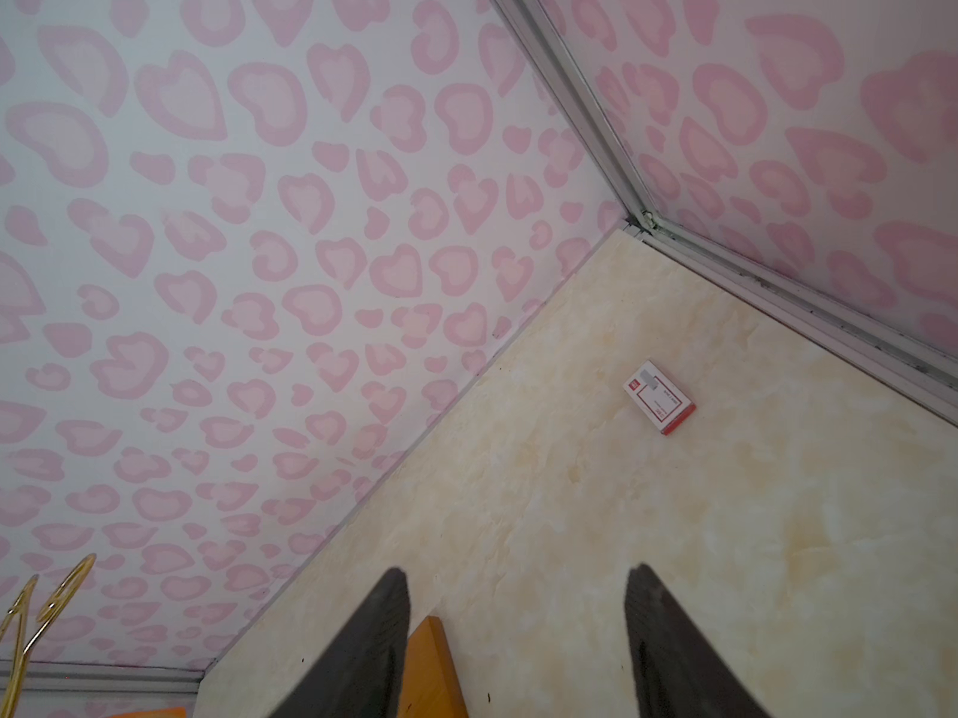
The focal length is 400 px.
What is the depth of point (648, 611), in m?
0.079
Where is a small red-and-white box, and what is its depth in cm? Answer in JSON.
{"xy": [653, 390], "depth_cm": 41.0}
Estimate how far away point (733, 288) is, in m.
0.431
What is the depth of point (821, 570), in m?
0.276
